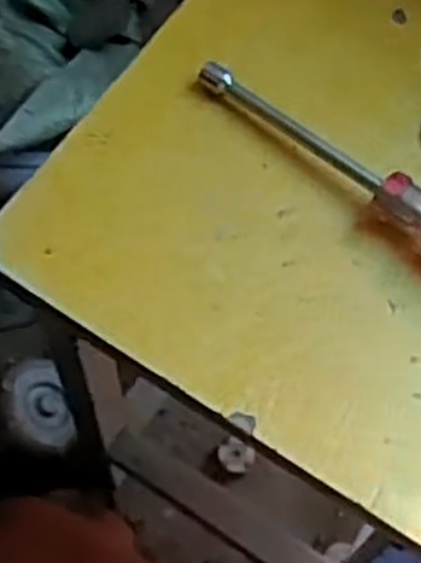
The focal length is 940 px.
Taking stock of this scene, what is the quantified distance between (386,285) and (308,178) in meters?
0.06

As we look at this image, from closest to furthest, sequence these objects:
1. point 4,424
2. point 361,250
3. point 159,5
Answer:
point 361,250
point 4,424
point 159,5

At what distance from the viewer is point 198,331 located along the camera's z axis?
0.36m

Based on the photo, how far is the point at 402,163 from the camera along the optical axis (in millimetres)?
395

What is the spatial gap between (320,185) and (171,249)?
2.72 inches

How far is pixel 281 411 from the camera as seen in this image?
0.35 meters

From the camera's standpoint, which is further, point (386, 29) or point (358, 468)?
point (386, 29)

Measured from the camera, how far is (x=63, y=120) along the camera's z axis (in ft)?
2.64

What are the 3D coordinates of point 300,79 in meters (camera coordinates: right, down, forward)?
(0.040, -0.090, 0.409)

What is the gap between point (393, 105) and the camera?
410mm

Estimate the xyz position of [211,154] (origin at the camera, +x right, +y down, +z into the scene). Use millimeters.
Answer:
(1, -55, 399)

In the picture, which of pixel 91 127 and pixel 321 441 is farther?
pixel 91 127

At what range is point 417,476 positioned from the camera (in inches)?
13.56

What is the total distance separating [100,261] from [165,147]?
0.200 ft

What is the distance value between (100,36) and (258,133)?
519 millimetres

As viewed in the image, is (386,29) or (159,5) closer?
(386,29)

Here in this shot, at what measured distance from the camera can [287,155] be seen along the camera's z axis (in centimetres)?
39.5

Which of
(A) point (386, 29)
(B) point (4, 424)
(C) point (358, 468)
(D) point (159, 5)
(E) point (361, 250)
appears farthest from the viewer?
(D) point (159, 5)

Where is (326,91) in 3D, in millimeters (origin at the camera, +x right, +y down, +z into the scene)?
(52, -84, 408)

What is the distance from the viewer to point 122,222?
1.244ft

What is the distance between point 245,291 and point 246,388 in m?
0.04

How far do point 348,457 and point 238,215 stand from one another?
4.11 inches

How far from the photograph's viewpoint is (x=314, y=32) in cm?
42.4
